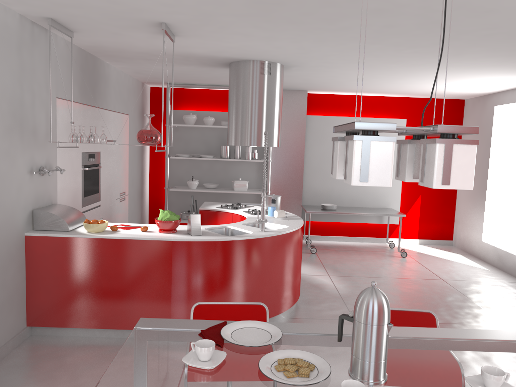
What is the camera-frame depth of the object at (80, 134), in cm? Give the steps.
Opposite edges: (80, 126), (80, 143)
Physical size across the view ~ 14.3 cm
Size in pixels = 143 - 126 = 17 px
Focal length ~ 450 px
Depth = focal length * physical size / size in pixels = 450 * 14.3 / 17 = 378.5 cm
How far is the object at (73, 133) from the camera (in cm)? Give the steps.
Opposite edges: (72, 125), (72, 142)
Physical size across the view ~ 14.7 cm
Size in pixels = 142 - 125 = 17 px
Depth = focal length * physical size / size in pixels = 450 * 14.7 / 17 = 389.1 cm
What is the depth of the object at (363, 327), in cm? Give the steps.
Opposite edges: (374, 281), (365, 383)
Physical size across the view ~ 30.1 cm
Size in pixels = sqrt((374 - 365)**2 + (383 - 281)**2) = 102 px
Depth = focal length * physical size / size in pixels = 450 * 30.1 / 102 = 132.8 cm
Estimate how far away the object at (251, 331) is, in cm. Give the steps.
Opposite edges: (220, 333), (282, 333)
Physical size across the view ~ 21.4 cm
Size in pixels = 282 - 220 = 62 px
Depth = focal length * physical size / size in pixels = 450 * 21.4 / 62 = 155.3 cm
